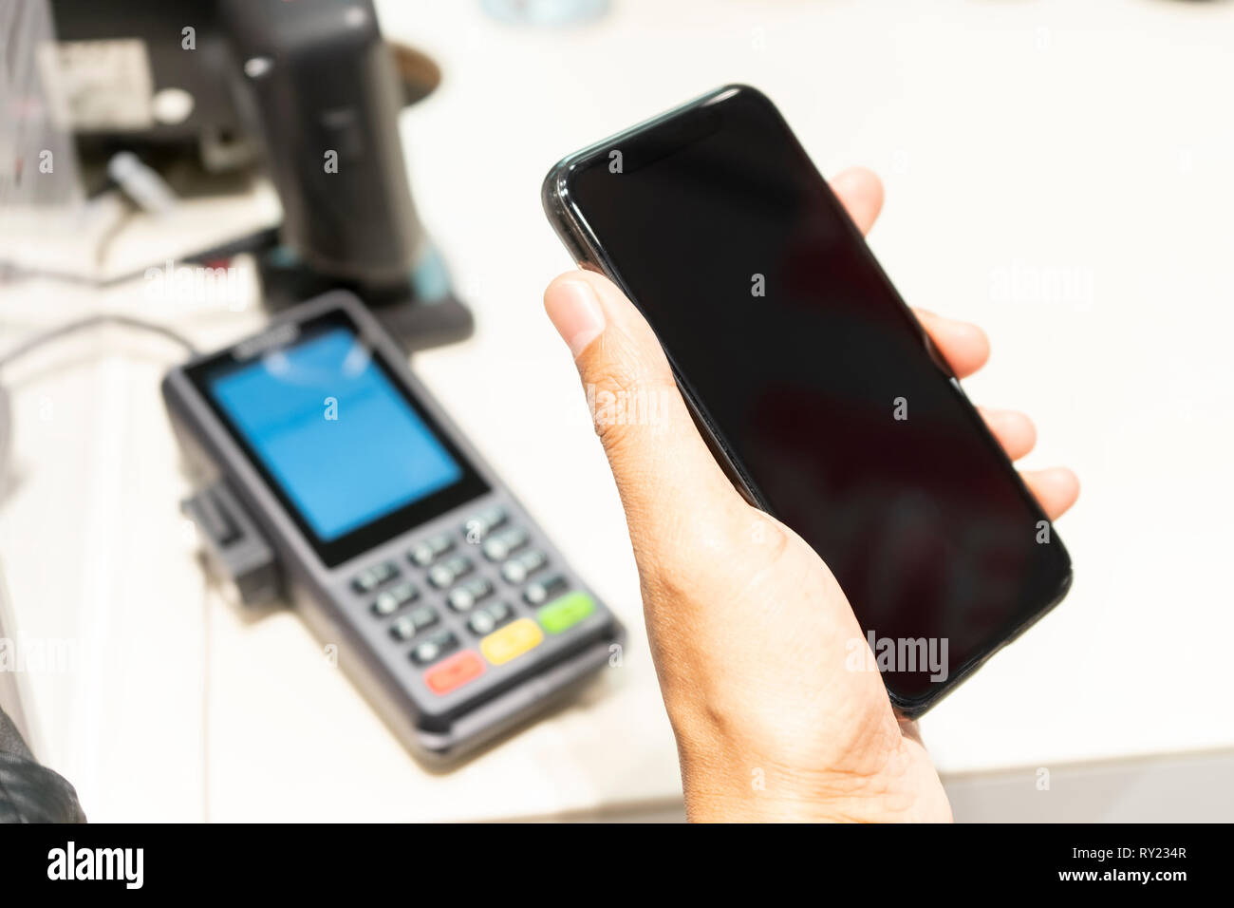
farther-by pixel x=240, y=197 vs the card payment terminal at x=382, y=529 = 0.13 m
farther-by pixel x=362, y=203 vs the smartphone at x=814, y=382 = 0.07 m
farther-by pixel x=252, y=190 vs the blue terminal screen at x=334, y=431 = 0.11 m
